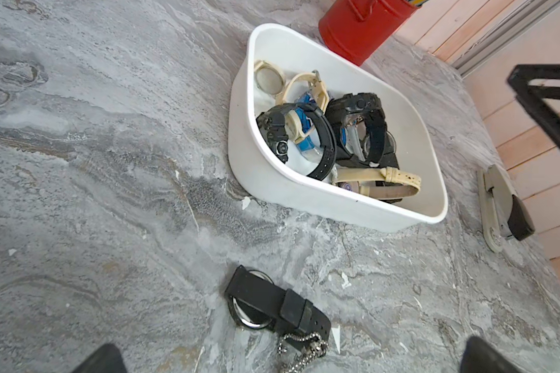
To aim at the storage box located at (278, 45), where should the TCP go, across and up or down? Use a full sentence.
To center the storage box located at (278, 45) on the tool axis, the gripper moves 0.01 metres to the left and 0.03 metres up.

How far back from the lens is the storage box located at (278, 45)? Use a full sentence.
The storage box located at (278, 45) lies at roughly 0.34 metres from the camera.

